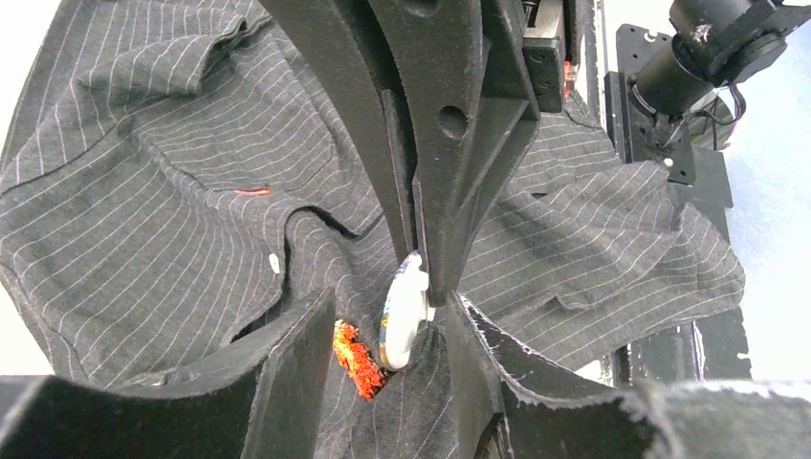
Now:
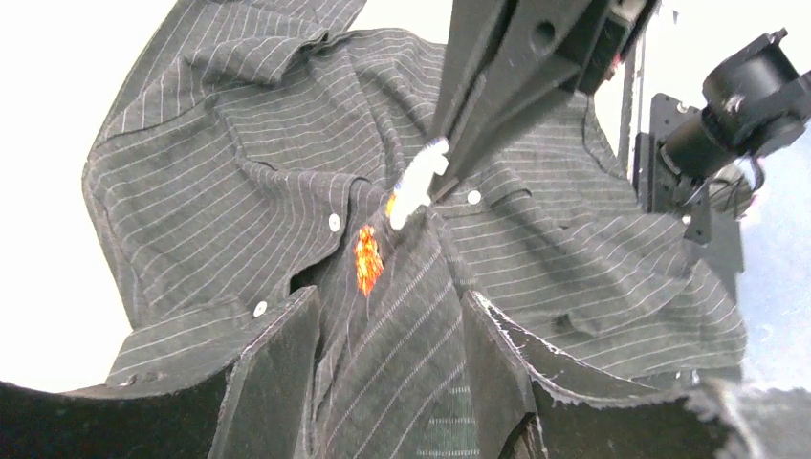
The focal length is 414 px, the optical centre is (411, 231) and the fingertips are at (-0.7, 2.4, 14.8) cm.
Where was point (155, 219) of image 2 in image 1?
[78, 278]
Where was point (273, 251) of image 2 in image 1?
[218, 290]
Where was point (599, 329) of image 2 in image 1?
[591, 301]
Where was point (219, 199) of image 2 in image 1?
[153, 237]
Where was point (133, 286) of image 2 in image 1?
[67, 357]
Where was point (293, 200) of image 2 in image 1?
[229, 229]
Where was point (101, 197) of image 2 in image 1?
[9, 263]
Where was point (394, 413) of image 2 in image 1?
out of view
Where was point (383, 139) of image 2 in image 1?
[330, 129]
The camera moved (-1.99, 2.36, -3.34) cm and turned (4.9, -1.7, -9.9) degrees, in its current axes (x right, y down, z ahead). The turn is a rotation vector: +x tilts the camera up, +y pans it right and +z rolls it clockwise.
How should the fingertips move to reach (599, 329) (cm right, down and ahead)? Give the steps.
Match in image 1: (591, 301)
Lens distortion: small
Corrected for the turn = (591, 301) rotated by (-4.9, 1.7, 9.9) degrees = (591, 371)
Disparity in y = 371 − 329 = 42 px
Pixels from centre = 371 − 231 = 140 px
Depth = (focal length × move down − pixels from centre × move ahead) ÷ disparity = (414 × 2.36 − 140 × (-3.34)) ÷ 42 = (977.04 − (-467.6)) ÷ 42 = 1444.64 ÷ 42 = 34.4 cm
Right of the camera = (x − centre x) × depth ÷ focal length = (599 − 411) × 34.4 ÷ 414 = 15.6 cm
Down from the camera = (y − centre y) × depth ÷ focal length = (329 − 231) × 34.4 ÷ 414 = 8.1 cm
Offset = (right, down, depth) − fingertips = (15.6, 8.1, 34.4) − (-0.7, 2.4, 14.8) = (16.3, 5.7, 19.6) cm
Would closing now pinch that exact spot? no
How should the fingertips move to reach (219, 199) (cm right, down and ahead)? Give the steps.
Match in image 1: (153, 237)
Lens distortion: small
Corrected for the turn = (153, 237) rotated by (-4.9, 1.7, 9.9) degrees = (169, 229)
Disparity in x = 169 − 219 = -50 px
Pixels from centre = 169 − 411 = -242 px
Depth = (focal length × move right − pixels from centre × move ahead) ÷ disparity = (414 × (-1.99) − (-242) × (-3.34)) ÷ (-50) = (-823.86 − 808.28) ÷ (-50) = -1632.14 ÷ (-50) = 32.6 cm
Right of the camera = (x − centre x) × depth ÷ focal length = (219 − 411) × 32.6 ÷ 414 = -15.1 cm
Down from the camera = (y − centre y) × depth ÷ focal length = (199 − 231) × 32.6 ÷ 414 = -2.5 cm
Offset = (right, down, depth) − fingertips = (-15.1, -2.5, 32.6) − (-0.7, 2.4, 14.8) = (-14.4, -4.9, 17.8) cm
Would closing now pinch that exact spot? no
